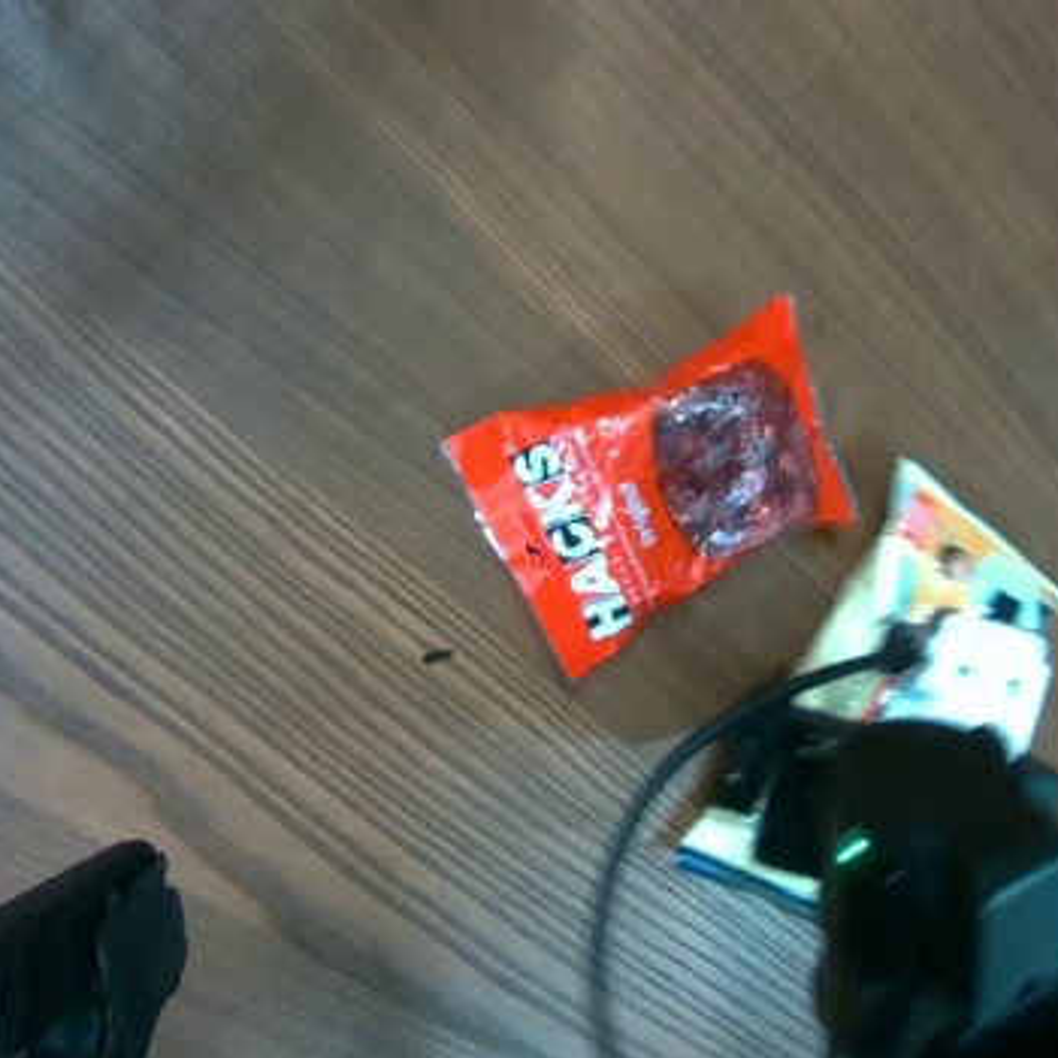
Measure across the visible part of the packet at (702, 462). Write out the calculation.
True span ≈ 15.5 cm
Edges: (505, 561), (816, 406)
Span in the image = √((816 − 505)² + (561 − 406)²) = 347 px
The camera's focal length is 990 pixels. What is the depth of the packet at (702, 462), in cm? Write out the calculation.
Distance = focal length × true span ÷ span in the image = 990 × 15.5 ÷ 347 = 44.2 cm
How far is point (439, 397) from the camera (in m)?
0.401
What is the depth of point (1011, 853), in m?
0.251
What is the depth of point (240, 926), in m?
0.385
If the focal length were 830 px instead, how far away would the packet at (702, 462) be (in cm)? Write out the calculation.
Distance = focal length × true span ÷ span in the image = 830 × 15.5 ÷ 347 = 37.1 cm
